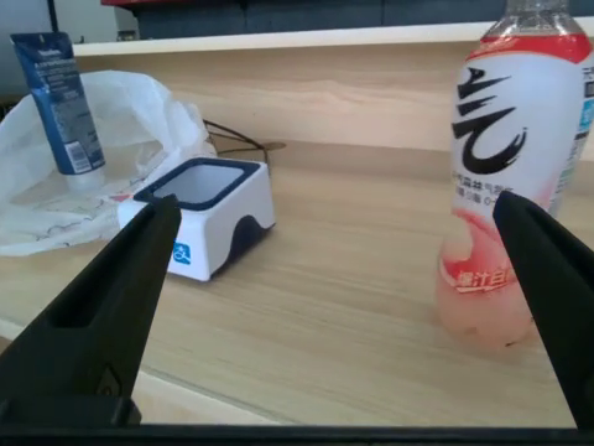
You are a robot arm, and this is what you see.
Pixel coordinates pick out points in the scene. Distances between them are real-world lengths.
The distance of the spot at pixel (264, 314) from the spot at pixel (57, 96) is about 394 mm.
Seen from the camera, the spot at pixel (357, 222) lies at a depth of 410 mm.
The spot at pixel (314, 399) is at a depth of 229 mm.
